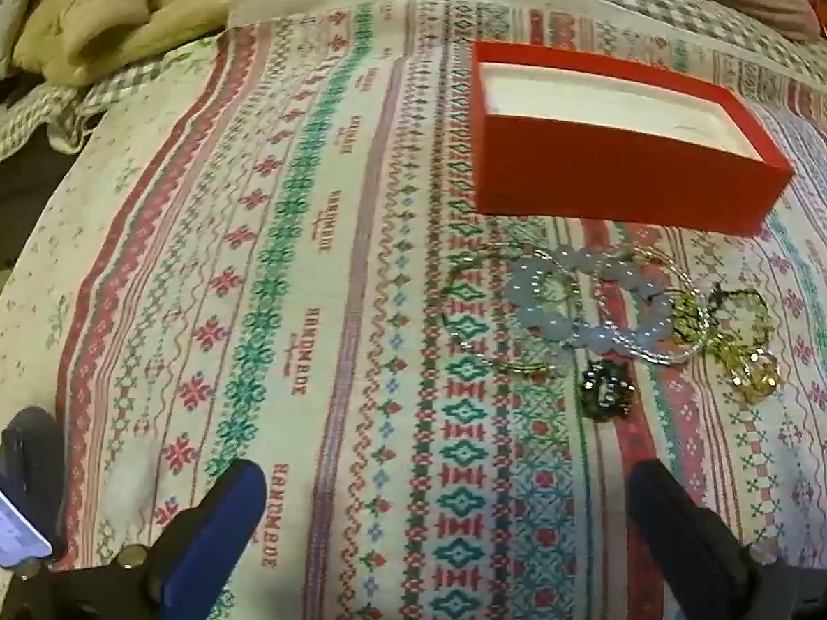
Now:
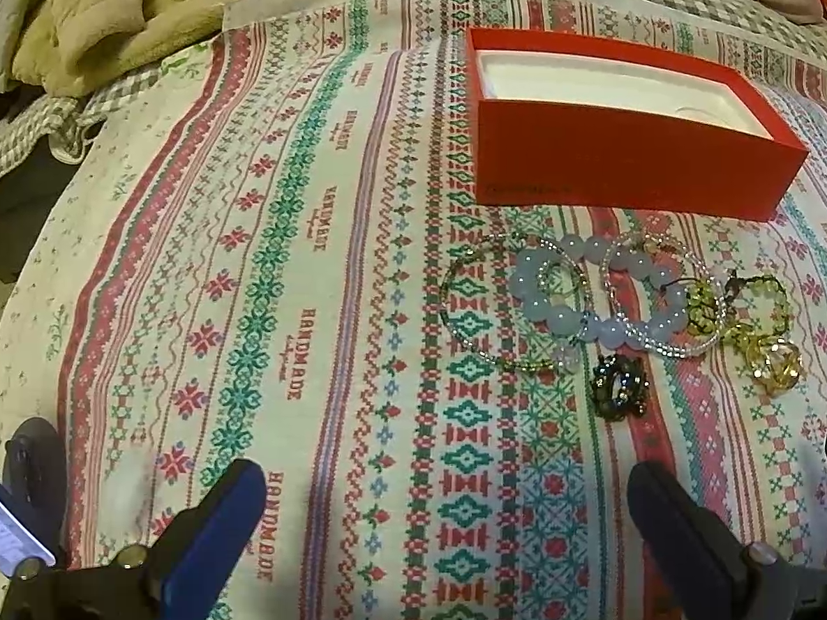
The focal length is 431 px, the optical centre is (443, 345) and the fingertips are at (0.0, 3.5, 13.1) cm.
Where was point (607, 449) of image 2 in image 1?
[594, 448]
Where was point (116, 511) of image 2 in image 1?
[118, 501]
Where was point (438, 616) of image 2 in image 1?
[436, 601]
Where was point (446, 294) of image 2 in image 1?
[445, 298]
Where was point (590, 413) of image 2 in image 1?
[579, 413]
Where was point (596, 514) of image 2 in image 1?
[583, 507]
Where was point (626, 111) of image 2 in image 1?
[620, 129]
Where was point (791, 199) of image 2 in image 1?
[776, 216]
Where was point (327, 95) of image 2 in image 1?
[332, 98]
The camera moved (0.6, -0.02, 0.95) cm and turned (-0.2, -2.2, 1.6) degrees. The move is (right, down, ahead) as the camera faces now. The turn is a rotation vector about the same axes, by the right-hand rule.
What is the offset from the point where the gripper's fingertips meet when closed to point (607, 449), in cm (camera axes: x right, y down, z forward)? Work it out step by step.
Match in image 1: (594, 448)
Lens distortion: small
Without the rotation = (594, 448) rotated by (0.2, 2.2, -1.6) degrees = (616, 443)
Parallax in x = 616 - 607 = 9 px, too small to triangulate
Depth by eye ≈ 13.9 cm
Right of the camera ≈ 5.7 cm
Down from the camera ≈ 3.6 cm
Offset = (right, down, depth) - fingertips = (5.7, 3.6, 13.9) - (0.0, 3.5, 13.1) = (5.7, 0.1, 0.8) cm
Would closing now pinch that exact spot? no
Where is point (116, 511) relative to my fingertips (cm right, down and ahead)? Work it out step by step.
Match in image 1: (118, 501)
Lens distortion: too large to triangulate
Depth by eye ≈ 13.4 cm
Right of the camera ≈ -13.9 cm
Down from the camera ≈ 7.1 cm
Offset = (right, down, depth) - fingertips = (-13.9, 7.1, 13.4) - (0.0, 3.5, 13.1) = (-13.9, 3.6, 0.3) cm
Would closing now pinch that exact spot? no
